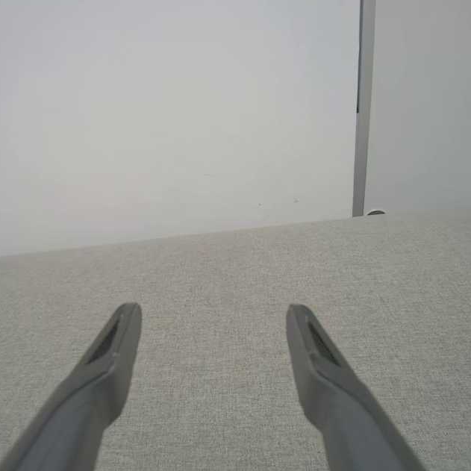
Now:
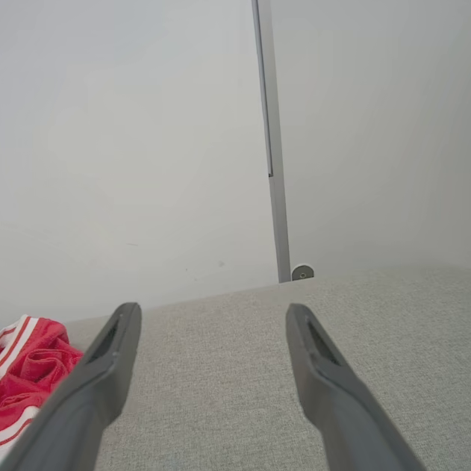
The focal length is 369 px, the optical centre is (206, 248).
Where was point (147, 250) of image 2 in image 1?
[223, 180]
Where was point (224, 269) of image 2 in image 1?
[296, 205]
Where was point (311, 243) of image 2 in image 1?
[390, 185]
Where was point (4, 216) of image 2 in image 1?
[93, 138]
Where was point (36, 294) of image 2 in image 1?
[117, 215]
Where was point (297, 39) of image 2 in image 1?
out of view
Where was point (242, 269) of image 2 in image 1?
[315, 207]
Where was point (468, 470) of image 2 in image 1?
out of view
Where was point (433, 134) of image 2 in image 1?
out of view
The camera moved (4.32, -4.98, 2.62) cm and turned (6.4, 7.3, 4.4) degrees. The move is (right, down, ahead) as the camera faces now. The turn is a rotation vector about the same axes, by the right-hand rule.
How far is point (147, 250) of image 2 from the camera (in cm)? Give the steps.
Same point in image 1: (223, 180)
Lens distortion: small
Corrected for the turn = (223, 180) rotated by (-6.4, -7.3, -4.4) degrees = (172, 223)
Parallax in y = 223 − 250 = -27 px
Pixels from centre = 223 − 248 = -25 px
Depth = (focal length × move down − pixels from centre × move ahead) / parallax = (369 × (-4.98) − (-25) × 2.62) / (-27) = (-1837.62 − (-65.5)) / (-27) = -1772.12 / (-27) = 65.6 cm
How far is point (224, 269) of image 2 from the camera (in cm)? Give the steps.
Same point in image 1: (296, 205)
Lens distortion: small
Corrected for the turn = (296, 205) rotated by (-6.4, -7.3, -4.4) degrees = (245, 242)
Parallax in y = 242 − 269 = -27 px
Pixels from centre = 242 − 248 = -6 px
Depth = (focal length × move down − pixels from centre × move ahead) / parallax = (369 × (-4.98) − (-6) × 2.62) / (-27) = (-1837.62 − (-15.72)) / (-27) = -1821.9 / (-27) = 67.5 cm
